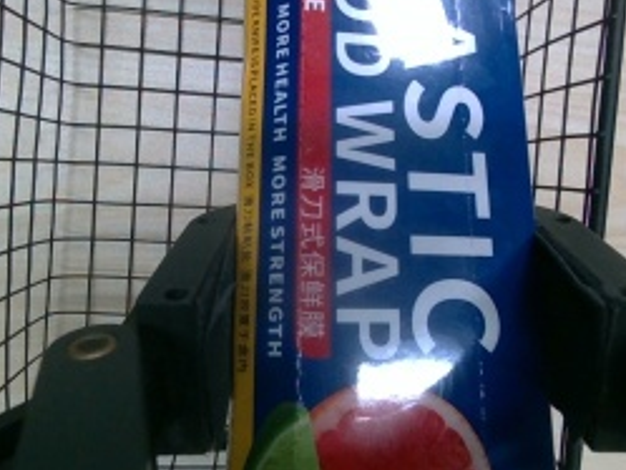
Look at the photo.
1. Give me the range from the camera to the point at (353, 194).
about 0.079 meters
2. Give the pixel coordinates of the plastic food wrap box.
(398, 222)
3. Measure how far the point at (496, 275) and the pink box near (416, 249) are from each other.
I don't see any pink box in this image.
